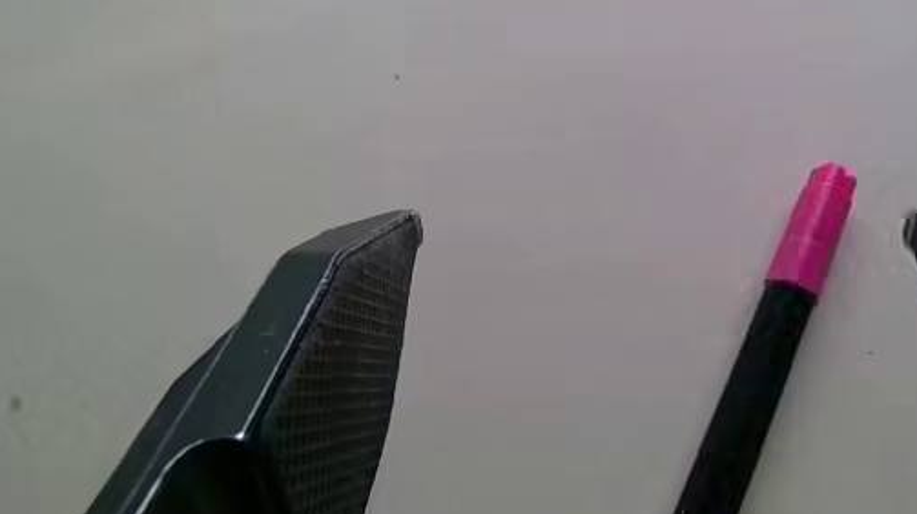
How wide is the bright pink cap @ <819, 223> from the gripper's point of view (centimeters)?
1.2cm
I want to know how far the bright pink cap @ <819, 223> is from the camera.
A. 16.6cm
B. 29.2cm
A. 16.6cm
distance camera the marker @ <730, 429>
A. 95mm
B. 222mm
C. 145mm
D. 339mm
C. 145mm
